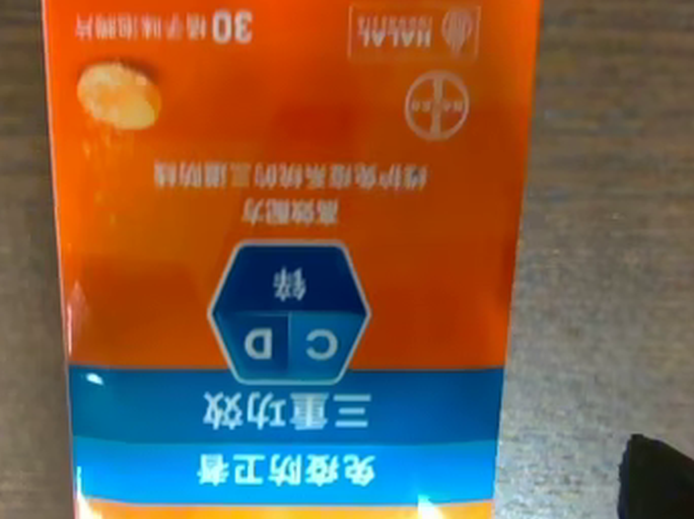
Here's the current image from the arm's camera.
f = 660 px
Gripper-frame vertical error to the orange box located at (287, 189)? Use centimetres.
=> 3.9cm up
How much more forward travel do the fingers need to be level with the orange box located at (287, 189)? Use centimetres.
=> 1.8cm
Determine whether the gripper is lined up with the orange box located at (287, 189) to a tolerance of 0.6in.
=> No
